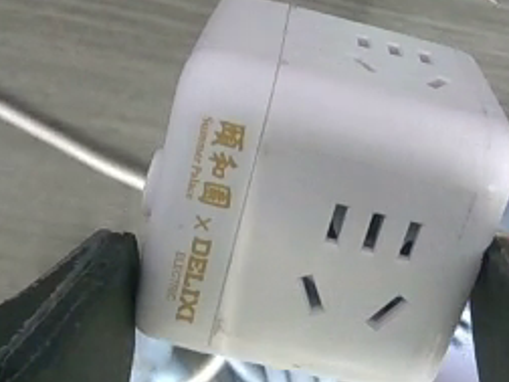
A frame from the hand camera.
[INFO] the white cube plug adapter @ (x=336, y=164) breadth: 0.057 m
